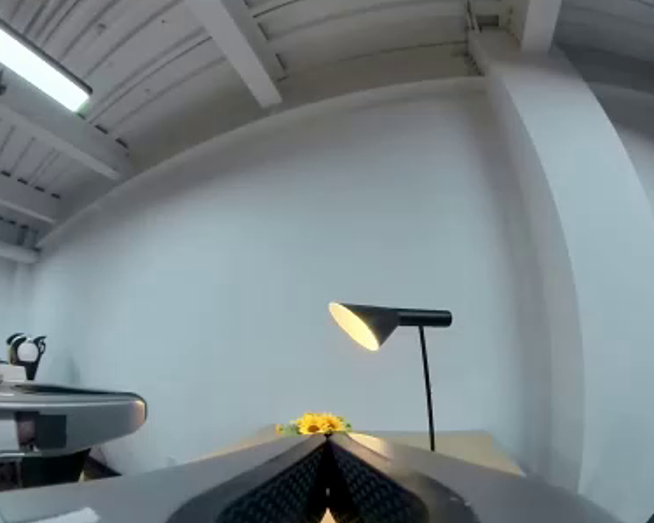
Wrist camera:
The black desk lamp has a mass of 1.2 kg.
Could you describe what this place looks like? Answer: It is a room with plain white walls and a white ceiling crossed by beams. A black desk lamp stands near some yellow flowers, with part of a dark gripper in the foreground. A rounded silver and black object sits off to the left.
Pixel (267, 220) is how far from the camera in centimetres? Answer: I'd estimate 164.8cm.
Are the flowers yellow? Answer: Yes, they're yellow.
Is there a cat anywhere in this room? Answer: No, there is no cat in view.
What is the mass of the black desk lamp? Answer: The black desk lamp has a mass of 1.2 kg.
